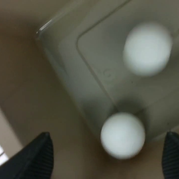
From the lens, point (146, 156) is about 23.9 centimeters away.
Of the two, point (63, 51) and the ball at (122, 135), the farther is point (63, 51).
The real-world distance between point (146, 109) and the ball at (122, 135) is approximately 4.6 centimeters.
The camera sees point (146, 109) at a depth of 25.2 centimeters.
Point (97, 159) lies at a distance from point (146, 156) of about 5.4 centimeters.
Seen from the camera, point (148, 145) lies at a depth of 25.4 centimeters.
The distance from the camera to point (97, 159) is 24.9 centimeters.
